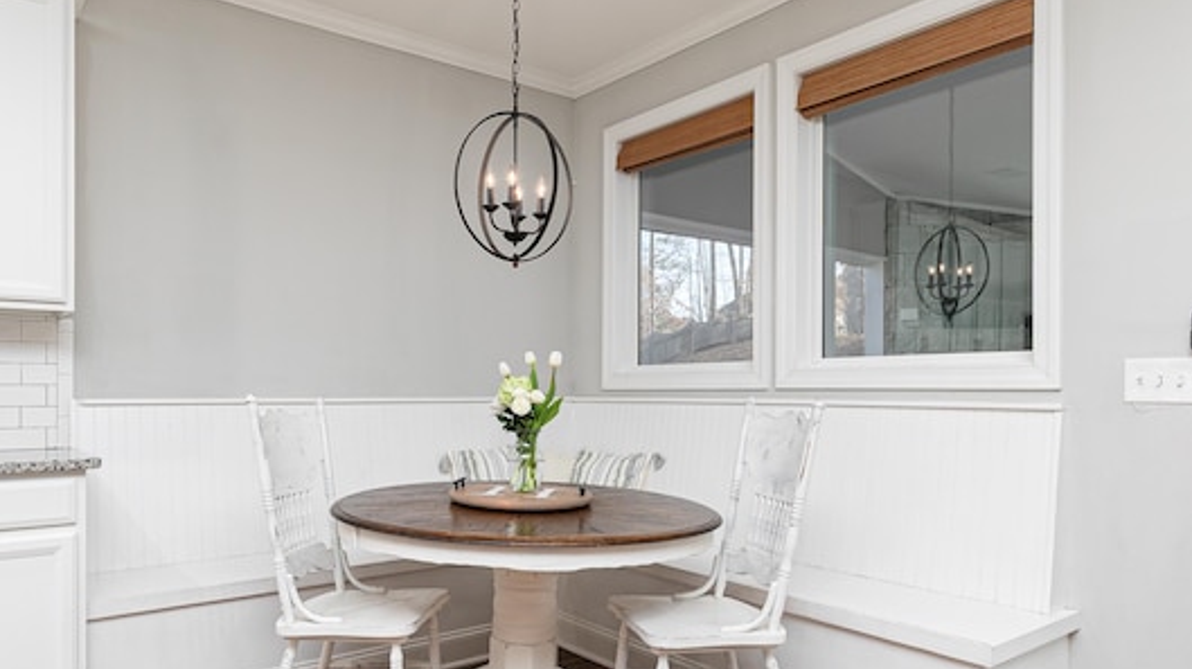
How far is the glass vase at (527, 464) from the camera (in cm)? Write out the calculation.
Endpoints: (525, 435), (525, 493)
Real size ≈ 18.0 cm
Apparent size = 493 − 435 = 58 px
Focal length ≈ 850 px
Depth = focal length × real size / apparent size = 850 × 18.0 / 58 = 263.8 cm
